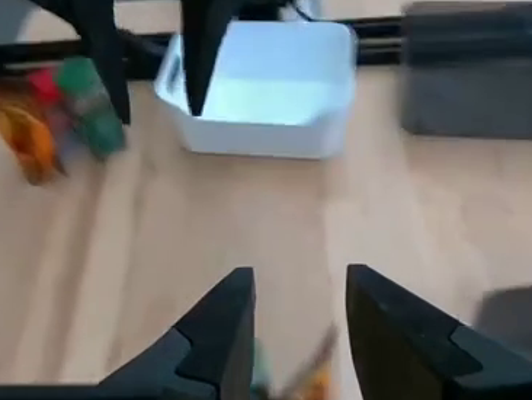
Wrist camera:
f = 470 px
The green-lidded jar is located 0.442 m from the end effector's fingertips.
